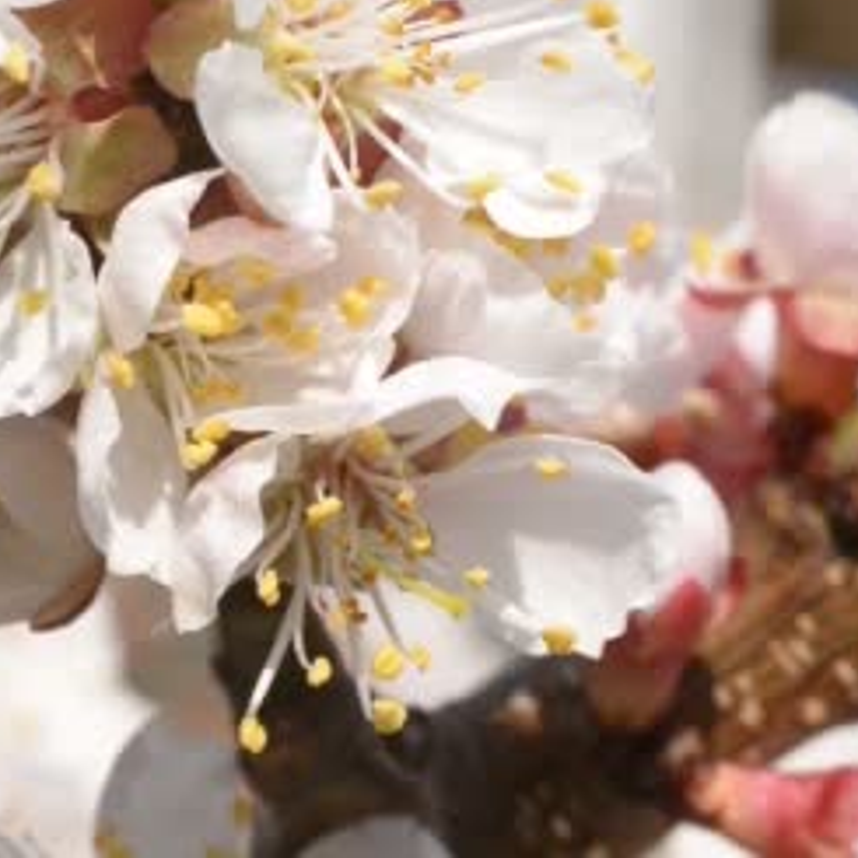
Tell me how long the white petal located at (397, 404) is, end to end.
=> About 14 mm.
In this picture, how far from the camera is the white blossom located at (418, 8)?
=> About 200 mm.
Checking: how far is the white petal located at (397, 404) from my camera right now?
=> About 185 mm.
